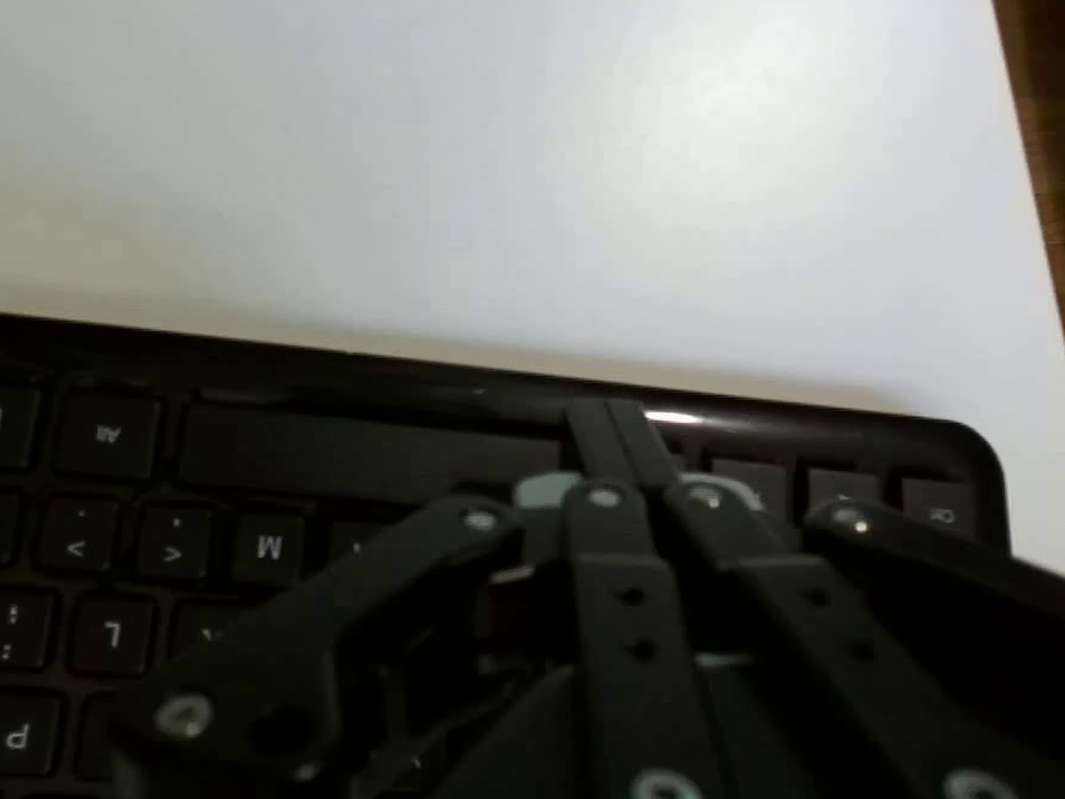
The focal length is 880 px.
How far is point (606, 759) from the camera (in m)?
0.072
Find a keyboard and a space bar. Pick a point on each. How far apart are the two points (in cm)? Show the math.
Keyboard: at (262, 370), depth ≈ 19.1 cm
Space bar: at (370, 456), depth ≈ 18.9 cm
Offset across the image ≈ 3.0 cm
Depth offset = 19.1 − 18.9 = 0.2 cm
Total distance = √(offset across the image² + depth offset²) = √(3.0² + 0.2²) = 3.0 cm
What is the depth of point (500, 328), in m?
0.214
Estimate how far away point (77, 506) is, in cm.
17.7
